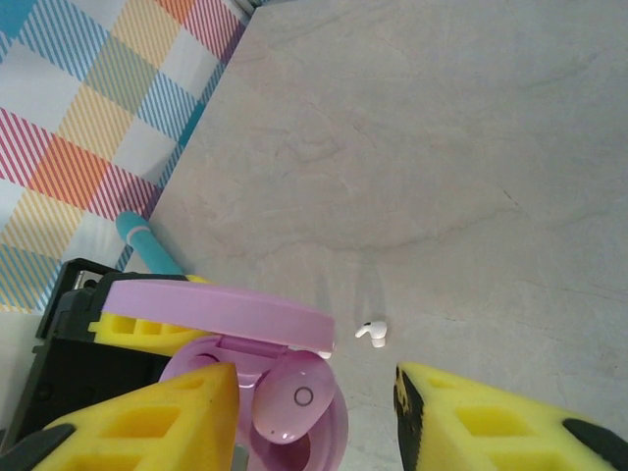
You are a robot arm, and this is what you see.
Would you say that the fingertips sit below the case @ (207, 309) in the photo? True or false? True.
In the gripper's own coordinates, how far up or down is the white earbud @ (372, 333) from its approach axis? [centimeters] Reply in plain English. In the gripper's own frame, the vertical correction needed to align with the white earbud @ (372, 333) is 15.3 cm down.
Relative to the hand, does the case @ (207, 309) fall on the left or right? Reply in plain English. For alignment with the case @ (207, 309), the direction of travel is left.
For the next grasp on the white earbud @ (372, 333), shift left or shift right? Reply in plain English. For alignment with the white earbud @ (372, 333), the direction of travel is right.
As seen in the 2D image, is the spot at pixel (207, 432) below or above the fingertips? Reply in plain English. In the 2D image, the spot at pixel (207, 432) is below the fingertips.
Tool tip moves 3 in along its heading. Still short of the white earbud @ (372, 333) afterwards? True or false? True
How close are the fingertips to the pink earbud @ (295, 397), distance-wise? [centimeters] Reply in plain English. Measured at the fingertips, my distance to the pink earbud @ (295, 397) is 0.6 cm.
